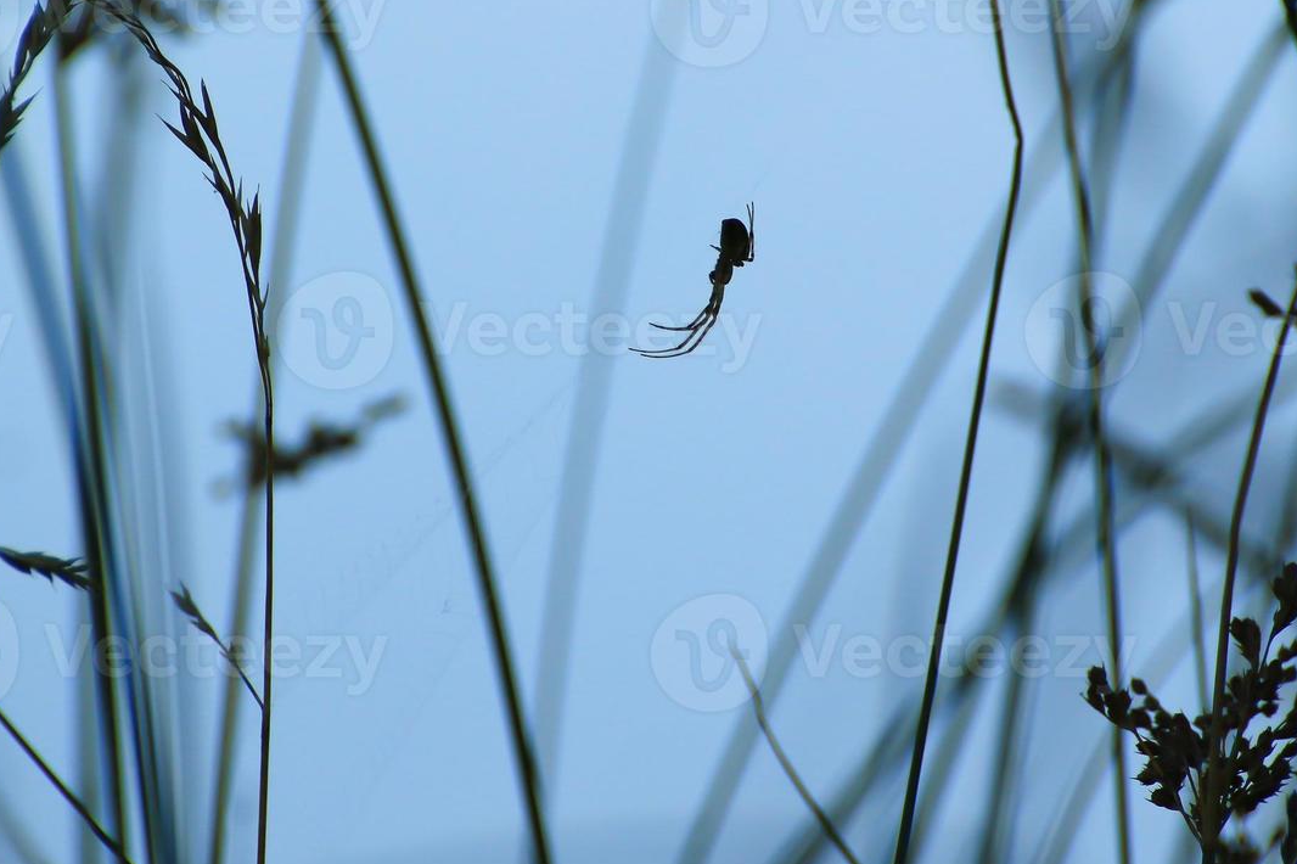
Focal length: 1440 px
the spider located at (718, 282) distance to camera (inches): 7
